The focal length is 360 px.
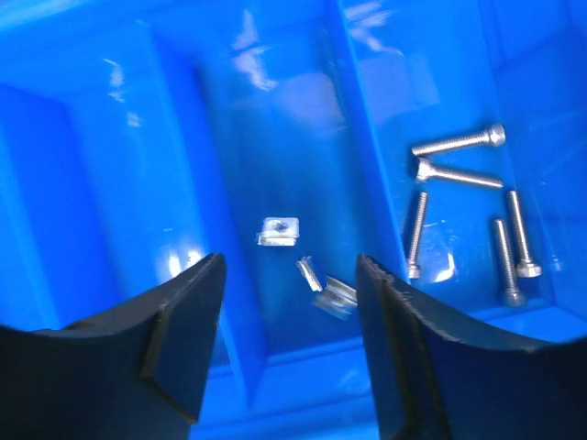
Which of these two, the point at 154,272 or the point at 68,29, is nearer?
the point at 68,29

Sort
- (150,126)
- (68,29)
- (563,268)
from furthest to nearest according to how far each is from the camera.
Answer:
(150,126) > (563,268) > (68,29)

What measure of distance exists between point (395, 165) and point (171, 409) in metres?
0.162

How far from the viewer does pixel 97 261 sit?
0.680 ft

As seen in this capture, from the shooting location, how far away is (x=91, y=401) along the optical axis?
0.190 ft

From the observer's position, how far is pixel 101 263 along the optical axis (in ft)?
0.688

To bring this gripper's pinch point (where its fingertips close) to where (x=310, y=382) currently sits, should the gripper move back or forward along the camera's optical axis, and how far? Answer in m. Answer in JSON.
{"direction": "forward", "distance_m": 0.028}

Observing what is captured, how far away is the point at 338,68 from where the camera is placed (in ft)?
0.643

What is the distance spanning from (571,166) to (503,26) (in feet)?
0.251

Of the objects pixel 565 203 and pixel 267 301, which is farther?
pixel 267 301

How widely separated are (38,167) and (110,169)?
0.130 ft

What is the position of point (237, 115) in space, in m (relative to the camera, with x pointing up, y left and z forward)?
(0.059, 0.033, 0.203)

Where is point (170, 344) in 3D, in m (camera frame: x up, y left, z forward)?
(-0.029, 0.029, 0.084)

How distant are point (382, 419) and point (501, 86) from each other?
0.574ft

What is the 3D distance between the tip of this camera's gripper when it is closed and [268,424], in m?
0.070

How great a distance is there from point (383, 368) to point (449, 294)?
0.126m

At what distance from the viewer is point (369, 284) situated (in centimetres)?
11.7

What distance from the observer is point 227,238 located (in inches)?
7.55

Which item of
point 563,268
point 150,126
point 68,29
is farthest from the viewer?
point 150,126

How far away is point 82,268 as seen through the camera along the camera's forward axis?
194mm

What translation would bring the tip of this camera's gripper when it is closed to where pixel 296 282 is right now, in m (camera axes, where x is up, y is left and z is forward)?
(-0.019, -0.004, 0.063)

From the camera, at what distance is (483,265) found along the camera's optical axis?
0.201 meters

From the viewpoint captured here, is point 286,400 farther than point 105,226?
No

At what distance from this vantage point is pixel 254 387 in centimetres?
17.5

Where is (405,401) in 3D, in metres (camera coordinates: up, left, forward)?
(-0.040, -0.024, 0.078)

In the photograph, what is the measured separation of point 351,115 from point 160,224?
0.128 metres

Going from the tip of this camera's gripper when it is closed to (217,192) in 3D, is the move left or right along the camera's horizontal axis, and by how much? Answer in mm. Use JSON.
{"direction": "left", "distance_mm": 39}
